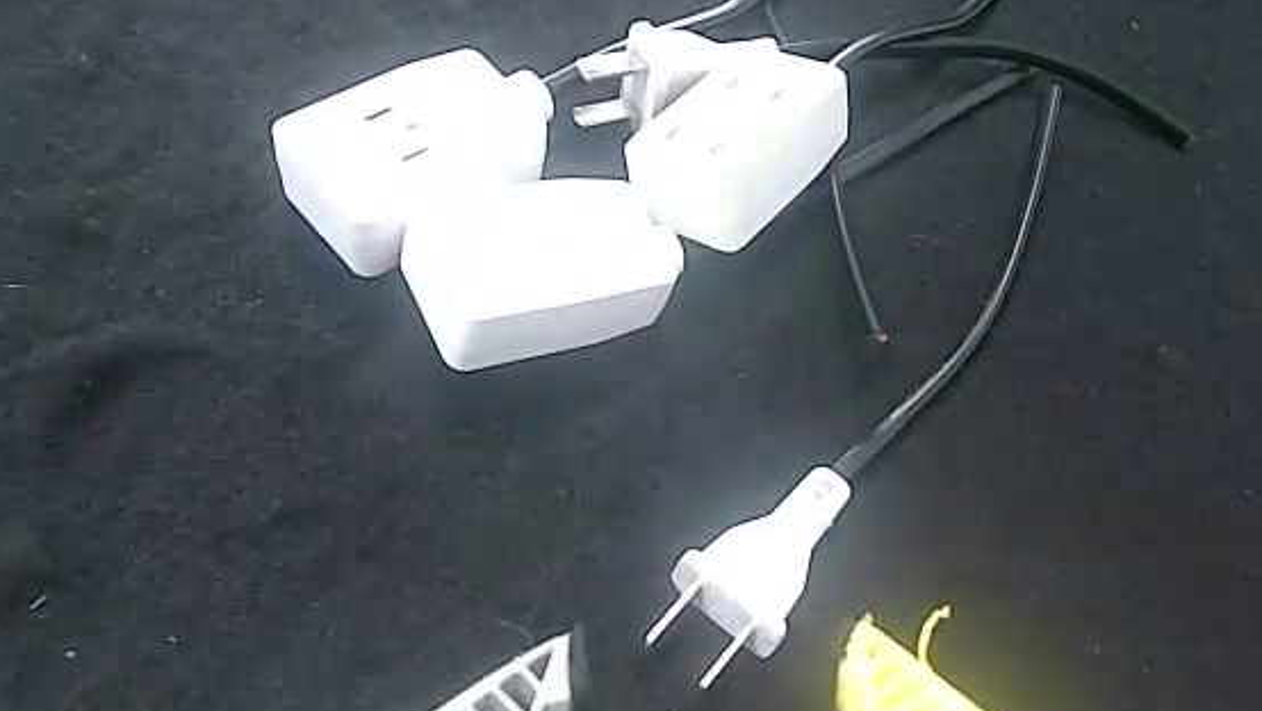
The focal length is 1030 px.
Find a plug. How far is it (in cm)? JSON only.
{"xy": [743, 582], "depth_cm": 19.1}
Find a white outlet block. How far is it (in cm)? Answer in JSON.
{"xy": [732, 151], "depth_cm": 21.7}
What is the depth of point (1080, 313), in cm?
25.4
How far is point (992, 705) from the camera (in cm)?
20.4
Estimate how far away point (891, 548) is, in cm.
21.4
